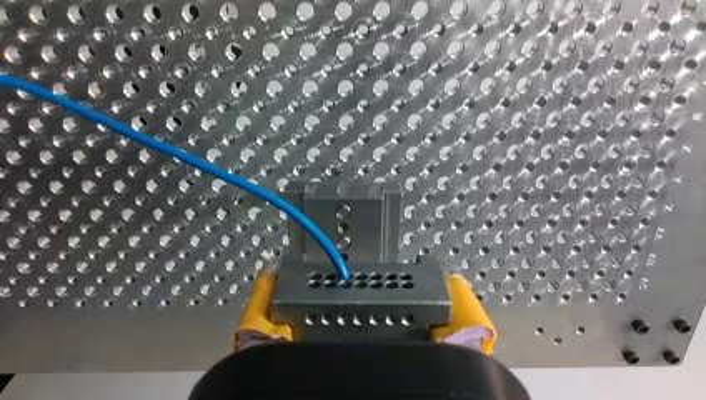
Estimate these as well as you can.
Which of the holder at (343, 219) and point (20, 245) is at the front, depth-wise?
holder at (343, 219)

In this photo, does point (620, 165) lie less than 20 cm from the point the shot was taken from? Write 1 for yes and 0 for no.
0

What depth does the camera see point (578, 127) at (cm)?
29.4

